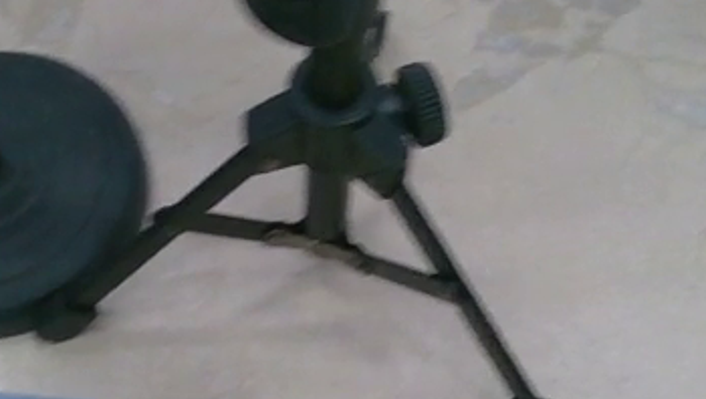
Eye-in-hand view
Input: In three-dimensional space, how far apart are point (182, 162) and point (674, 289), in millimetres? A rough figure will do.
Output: 174
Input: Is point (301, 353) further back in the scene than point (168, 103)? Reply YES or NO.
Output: NO
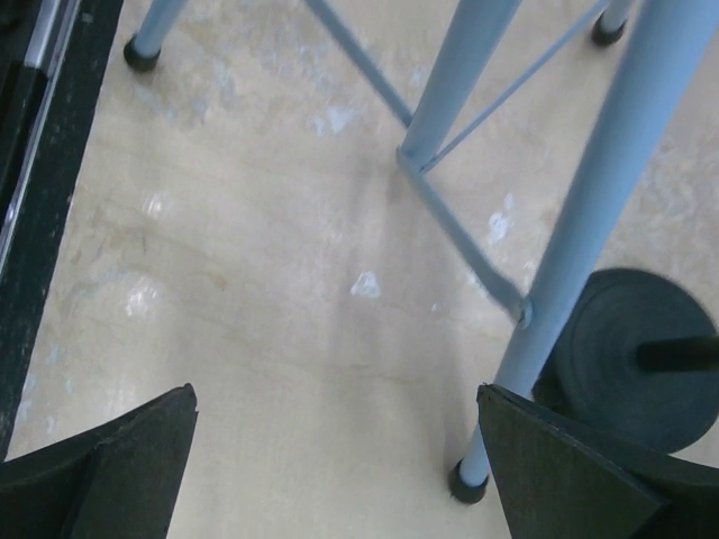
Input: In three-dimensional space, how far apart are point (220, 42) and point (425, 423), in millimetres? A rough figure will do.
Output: 271
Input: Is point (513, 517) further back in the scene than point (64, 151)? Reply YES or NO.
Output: NO
